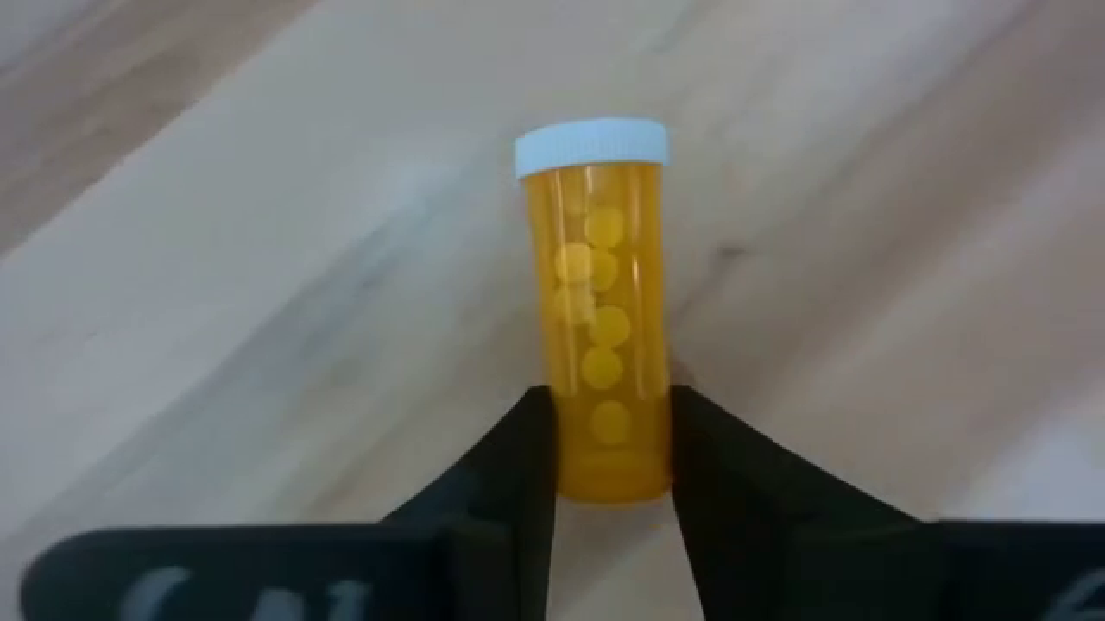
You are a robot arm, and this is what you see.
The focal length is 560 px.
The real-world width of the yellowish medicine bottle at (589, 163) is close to 22 mm.
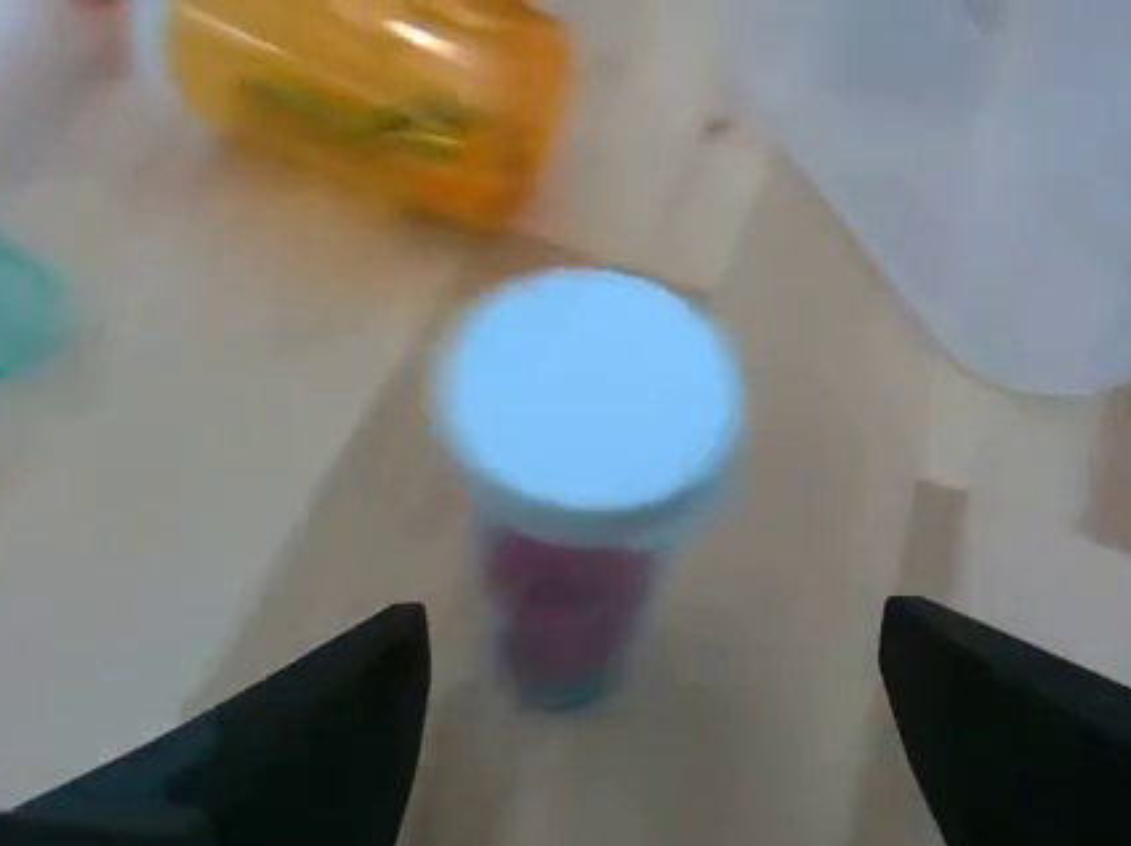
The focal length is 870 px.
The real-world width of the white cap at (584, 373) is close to 26 mm.
